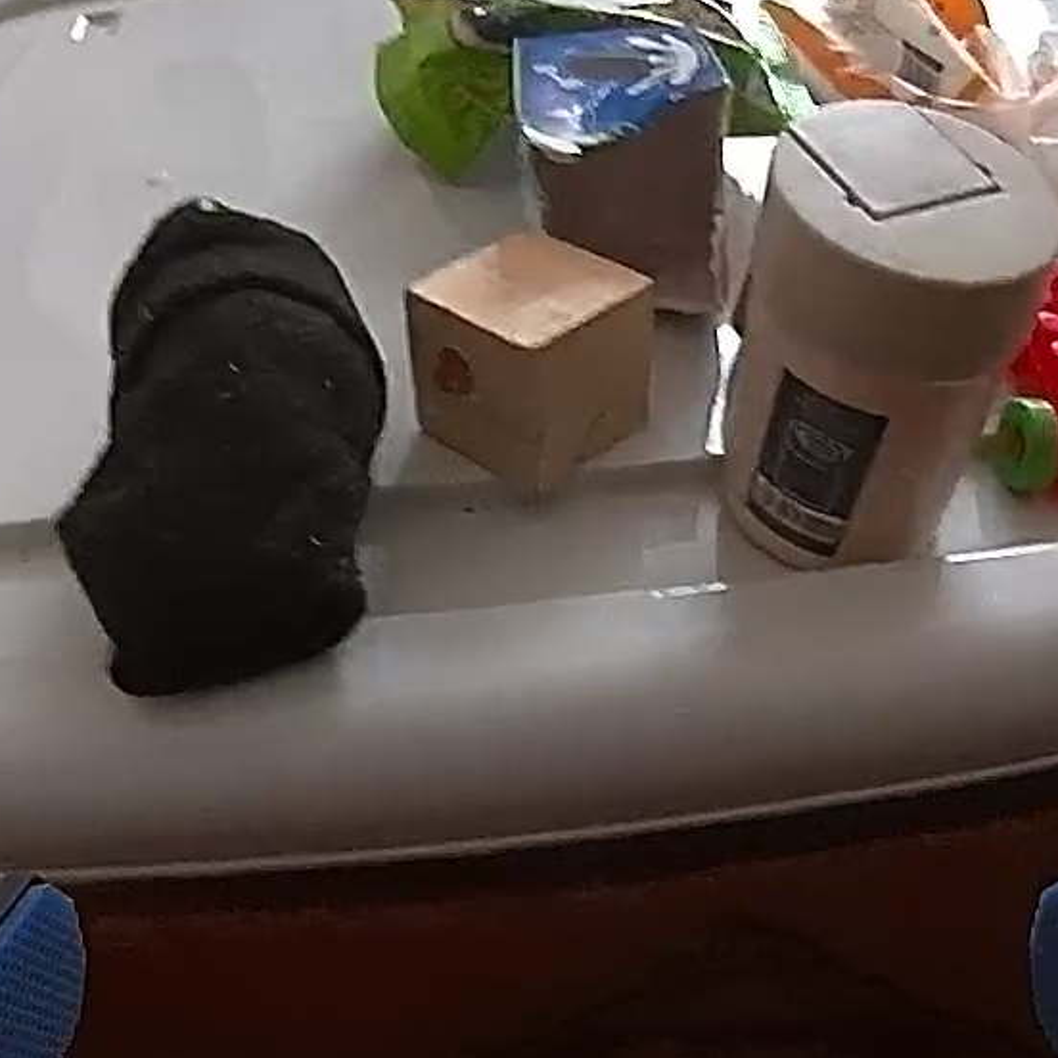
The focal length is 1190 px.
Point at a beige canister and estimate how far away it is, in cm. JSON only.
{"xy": [871, 336], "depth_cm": 17.1}
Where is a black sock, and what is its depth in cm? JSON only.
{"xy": [229, 451], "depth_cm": 18.2}
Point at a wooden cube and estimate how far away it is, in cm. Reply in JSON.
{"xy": [535, 355], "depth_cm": 21.0}
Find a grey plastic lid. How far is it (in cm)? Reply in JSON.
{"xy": [248, 738], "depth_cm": 18.9}
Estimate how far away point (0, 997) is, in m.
0.09
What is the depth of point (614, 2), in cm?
43.2
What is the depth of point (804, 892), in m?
0.23
